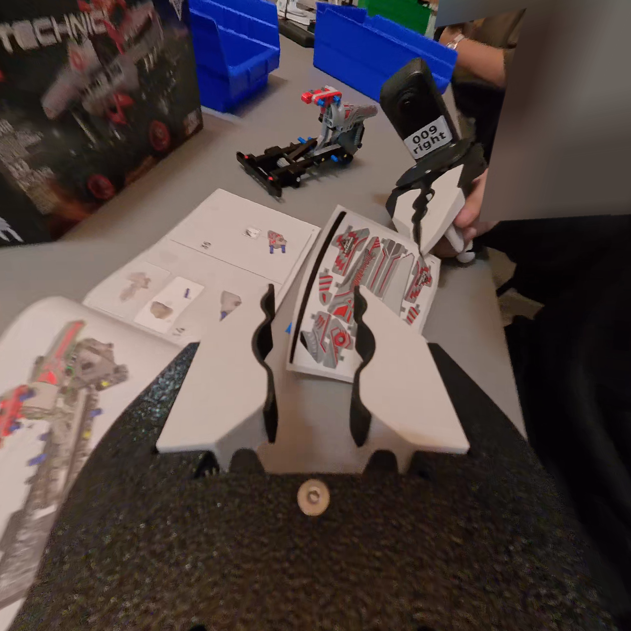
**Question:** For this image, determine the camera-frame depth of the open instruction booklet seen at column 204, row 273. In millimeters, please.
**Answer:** 235 mm.

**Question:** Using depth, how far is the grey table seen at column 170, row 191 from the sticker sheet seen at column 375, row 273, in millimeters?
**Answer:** 246 mm.

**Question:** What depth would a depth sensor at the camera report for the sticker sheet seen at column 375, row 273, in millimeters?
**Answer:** 189 mm.

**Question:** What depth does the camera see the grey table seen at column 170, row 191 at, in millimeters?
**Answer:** 287 mm.

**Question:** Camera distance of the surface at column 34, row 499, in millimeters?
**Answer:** 134 mm.

